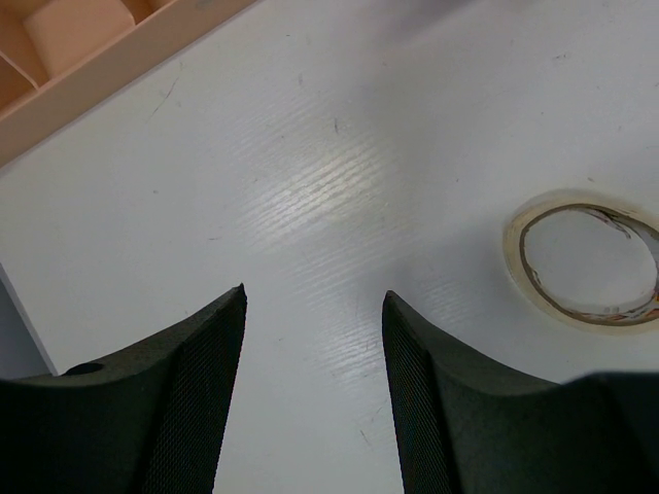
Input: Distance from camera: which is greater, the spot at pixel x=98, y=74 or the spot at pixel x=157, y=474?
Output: the spot at pixel x=98, y=74
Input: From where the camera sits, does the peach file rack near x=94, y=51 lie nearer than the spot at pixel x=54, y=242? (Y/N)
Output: Y
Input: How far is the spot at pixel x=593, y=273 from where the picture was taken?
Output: 25.0 centimetres
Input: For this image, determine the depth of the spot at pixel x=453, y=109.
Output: 25.8 centimetres
